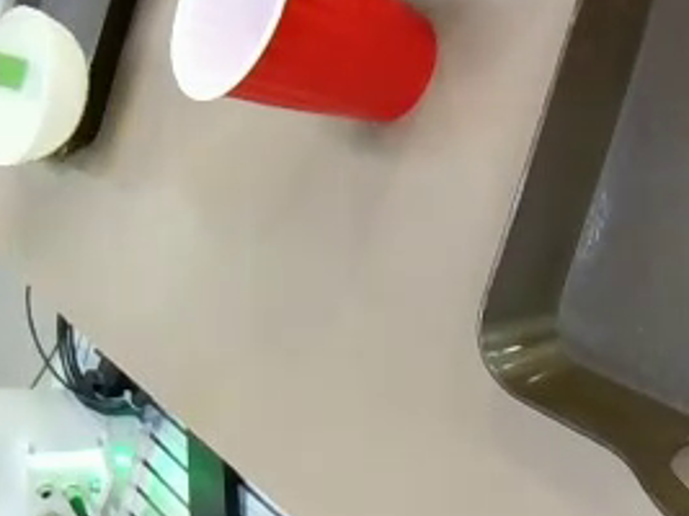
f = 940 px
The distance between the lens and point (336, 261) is 50.7 cm.
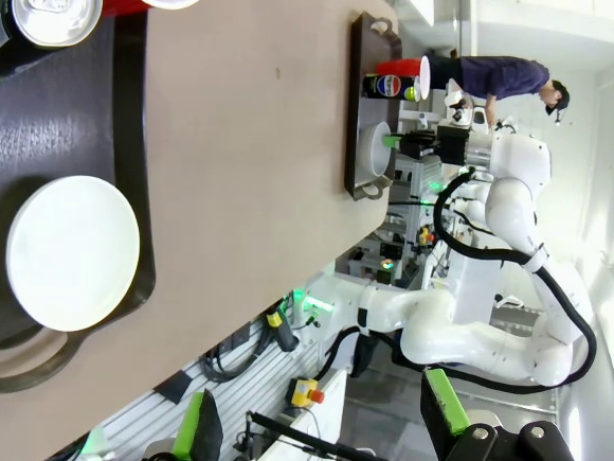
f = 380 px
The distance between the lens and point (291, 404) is 138.9 cm.
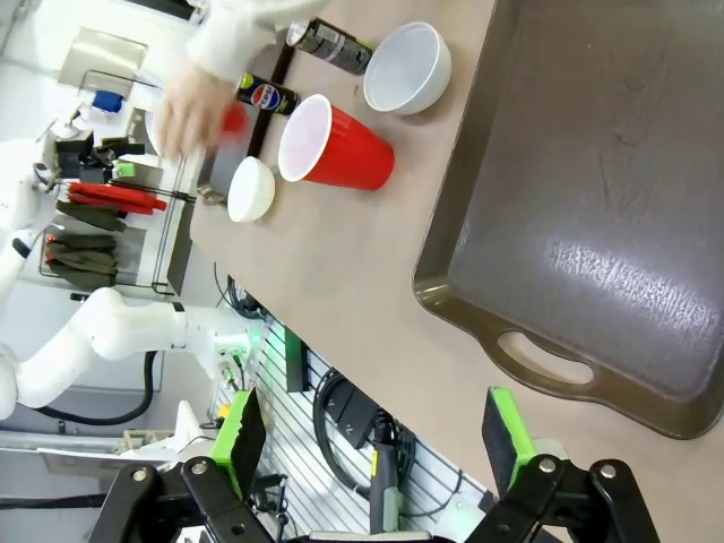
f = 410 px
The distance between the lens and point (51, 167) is 54.3 cm.
